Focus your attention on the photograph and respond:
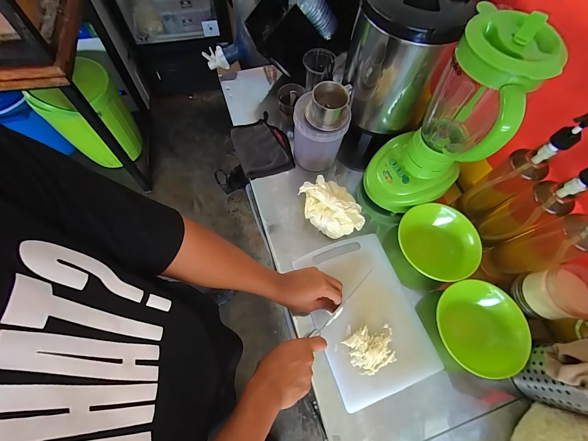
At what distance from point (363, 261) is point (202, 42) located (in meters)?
1.58

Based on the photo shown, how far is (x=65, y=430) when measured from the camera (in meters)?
0.21

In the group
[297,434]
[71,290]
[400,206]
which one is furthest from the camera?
[297,434]

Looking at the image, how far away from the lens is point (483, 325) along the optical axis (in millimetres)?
535

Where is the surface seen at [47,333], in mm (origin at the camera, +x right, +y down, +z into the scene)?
(-183, 84, 206)

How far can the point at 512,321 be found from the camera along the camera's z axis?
510mm

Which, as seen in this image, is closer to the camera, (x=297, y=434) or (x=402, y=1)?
(x=402, y=1)

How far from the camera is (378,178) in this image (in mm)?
649

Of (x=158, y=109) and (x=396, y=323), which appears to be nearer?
(x=396, y=323)

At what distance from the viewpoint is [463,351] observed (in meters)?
0.54

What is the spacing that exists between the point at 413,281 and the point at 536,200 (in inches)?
11.44

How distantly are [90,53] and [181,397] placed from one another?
1586 millimetres

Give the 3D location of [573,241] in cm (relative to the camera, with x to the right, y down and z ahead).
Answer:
(45.9, 3.5, 45.8)

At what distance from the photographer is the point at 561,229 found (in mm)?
458

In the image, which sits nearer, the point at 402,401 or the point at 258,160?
the point at 402,401

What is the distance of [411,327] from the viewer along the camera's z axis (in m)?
0.56

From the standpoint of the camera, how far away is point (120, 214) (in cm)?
29.7

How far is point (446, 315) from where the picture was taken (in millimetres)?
577

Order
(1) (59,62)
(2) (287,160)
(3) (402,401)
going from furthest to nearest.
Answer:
(1) (59,62), (2) (287,160), (3) (402,401)

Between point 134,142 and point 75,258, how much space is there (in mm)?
1432

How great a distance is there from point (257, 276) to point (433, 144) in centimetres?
42.1

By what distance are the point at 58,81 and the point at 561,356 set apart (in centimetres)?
136.1

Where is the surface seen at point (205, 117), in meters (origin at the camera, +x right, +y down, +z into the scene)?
(-0.546, -0.631, 1.712)
